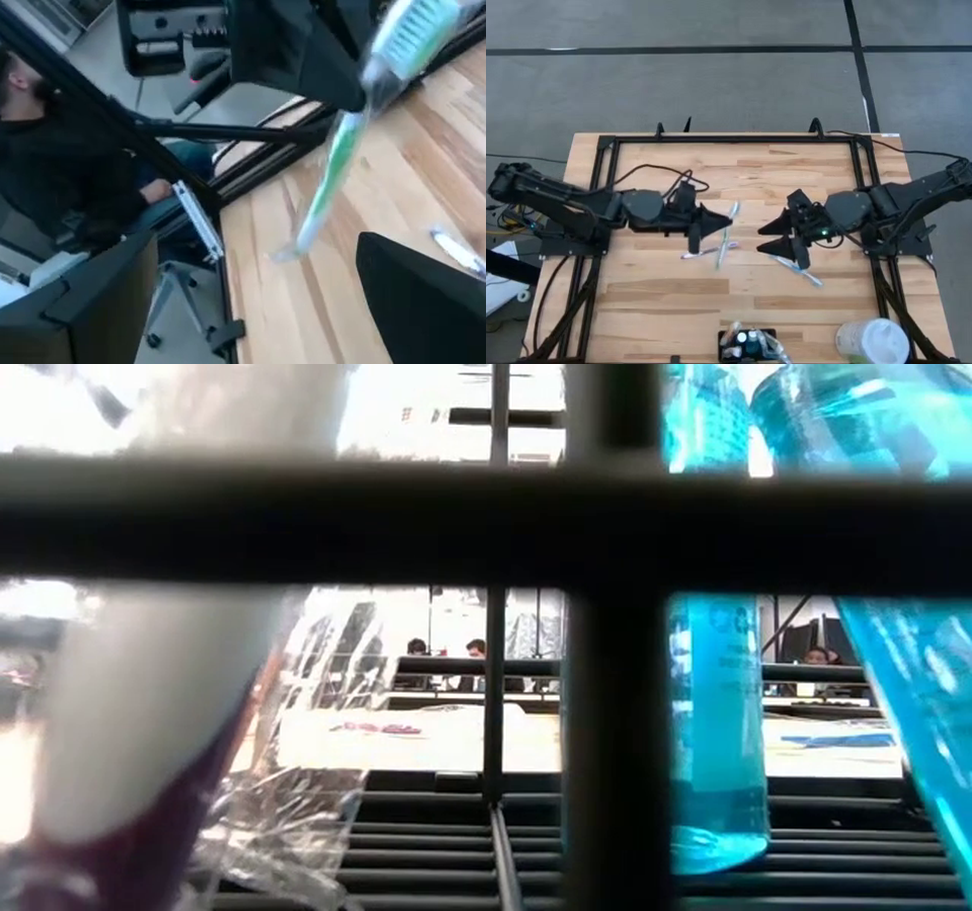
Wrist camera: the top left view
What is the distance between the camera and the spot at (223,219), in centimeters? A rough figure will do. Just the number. 72
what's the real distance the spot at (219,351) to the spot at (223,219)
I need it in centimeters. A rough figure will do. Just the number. 25
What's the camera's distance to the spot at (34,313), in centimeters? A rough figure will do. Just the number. 6
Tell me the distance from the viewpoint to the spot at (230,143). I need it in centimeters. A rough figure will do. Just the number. 85
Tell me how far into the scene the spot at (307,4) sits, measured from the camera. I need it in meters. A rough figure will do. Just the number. 0.17
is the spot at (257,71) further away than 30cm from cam No.
